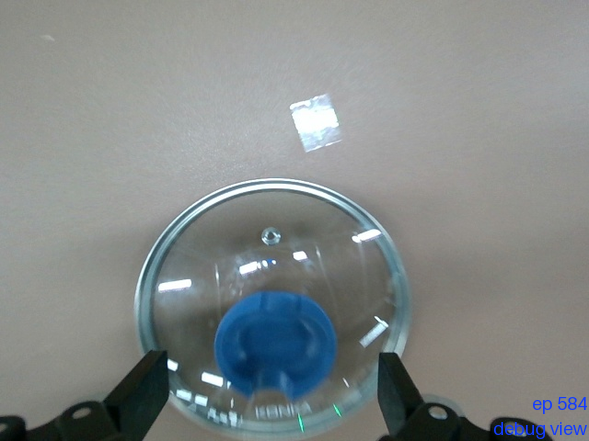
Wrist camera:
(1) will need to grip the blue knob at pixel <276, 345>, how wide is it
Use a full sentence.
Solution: A gripper closing on the blue knob at pixel <276, 345> needs an opening of about 7cm.
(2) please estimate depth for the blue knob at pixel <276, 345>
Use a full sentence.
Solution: The distance from the camera to the blue knob at pixel <276, 345> is 19cm.
